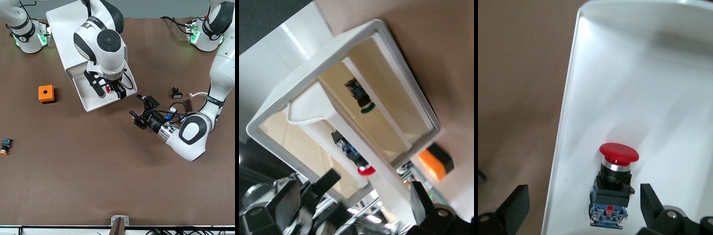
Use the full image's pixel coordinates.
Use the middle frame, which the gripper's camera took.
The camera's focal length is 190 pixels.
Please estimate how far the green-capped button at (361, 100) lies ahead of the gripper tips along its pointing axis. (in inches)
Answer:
10.3 inches or so.
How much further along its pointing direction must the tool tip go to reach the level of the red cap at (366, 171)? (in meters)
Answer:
That'd be 0.110 meters.
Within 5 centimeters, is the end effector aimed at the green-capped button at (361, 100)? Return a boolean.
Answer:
false
